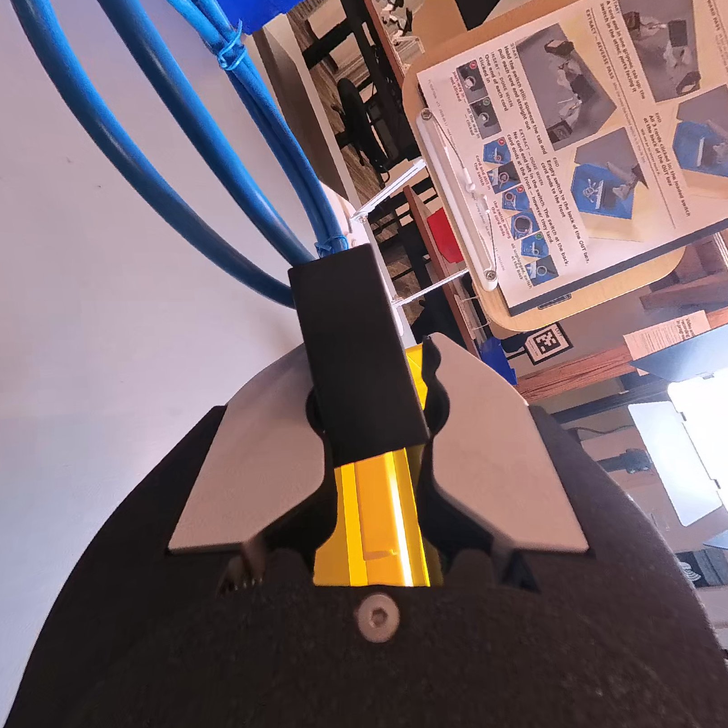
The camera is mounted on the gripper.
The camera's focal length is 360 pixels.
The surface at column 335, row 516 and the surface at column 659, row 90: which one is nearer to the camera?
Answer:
the surface at column 335, row 516
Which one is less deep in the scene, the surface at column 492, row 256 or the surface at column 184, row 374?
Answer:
the surface at column 184, row 374
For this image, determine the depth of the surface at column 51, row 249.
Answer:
about 6.4 in
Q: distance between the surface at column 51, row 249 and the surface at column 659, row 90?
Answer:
about 22.6 in
